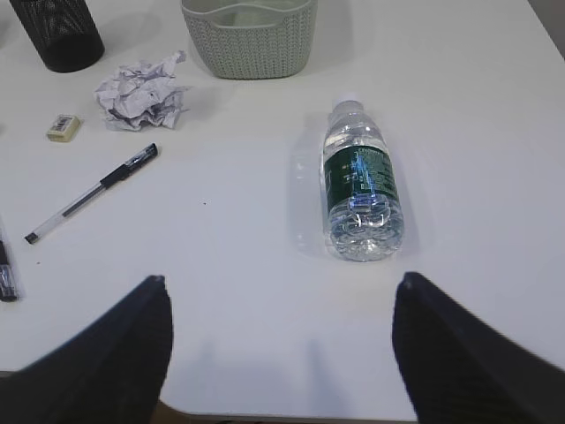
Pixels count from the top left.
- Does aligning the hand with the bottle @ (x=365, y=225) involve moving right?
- yes
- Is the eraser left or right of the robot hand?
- left
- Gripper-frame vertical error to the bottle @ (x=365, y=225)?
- 0.088 m down
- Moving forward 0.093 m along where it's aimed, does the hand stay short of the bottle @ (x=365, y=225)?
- yes
